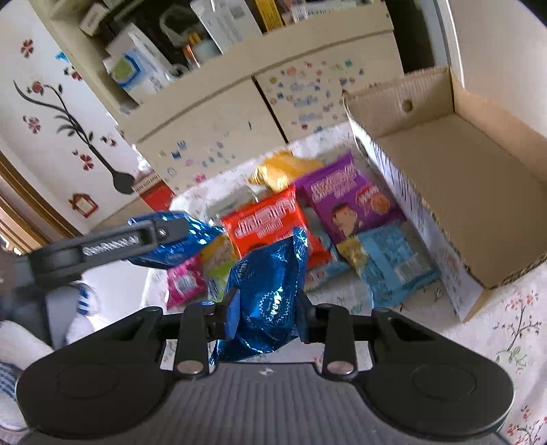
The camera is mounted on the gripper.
<question>What's the front-to-back distance from the surface at (245, 349) to the surface at (385, 162), relative to the camera (centimeters)? Reply in plain English.</question>
<answer>Around 11.6 centimetres deeper.</answer>
<question>Give the depth of the surface at (435, 178) relative to the camera. Report lengths in centimeters. Reply in plain English.</question>
<answer>The surface at (435, 178) sits about 24.8 centimetres away.</answer>
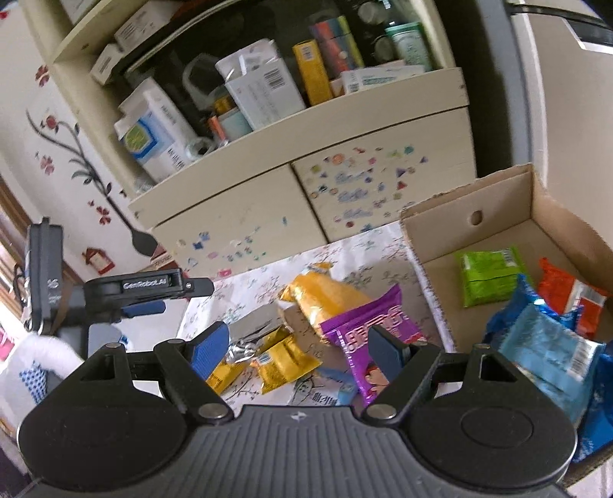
<question>Give the depth of the surface at (306, 230) relative to the camera. Report lengths in centimeters. Reply in plain English.</question>
<answer>The surface at (306, 230) sits about 44.4 centimetres away.</answer>
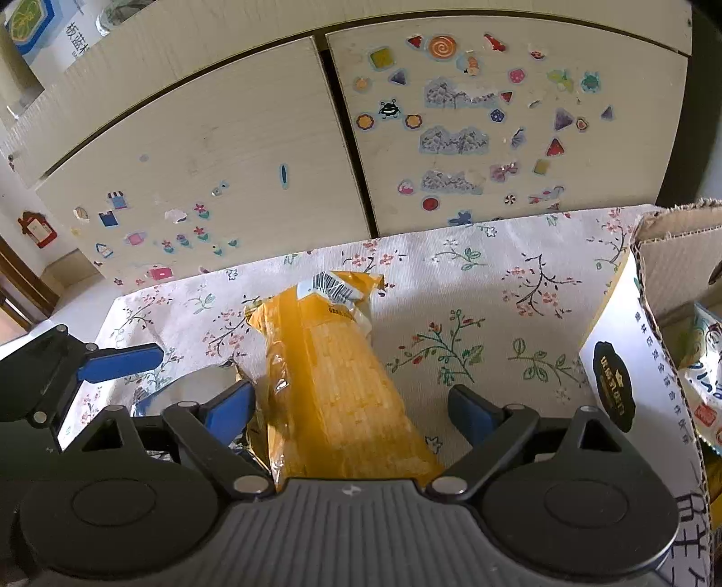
<question>Give the depth of the surface at (274, 170) relative to the camera. Report lengths in centimeters. Reply in plain English.</question>
<answer>The surface at (274, 170) sits about 20.1 centimetres away.</answer>
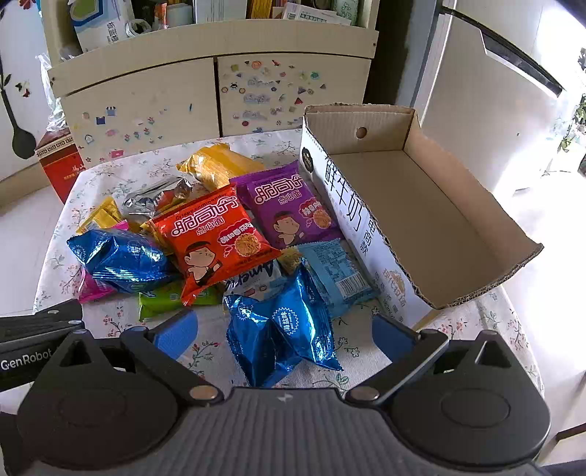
<question>Give the depth of the surface at (341, 375) relative to the camera. Report lengths in centimeters. Reply in plain English.</question>
<answer>The surface at (341, 375) sits about 21.1 centimetres away.</answer>
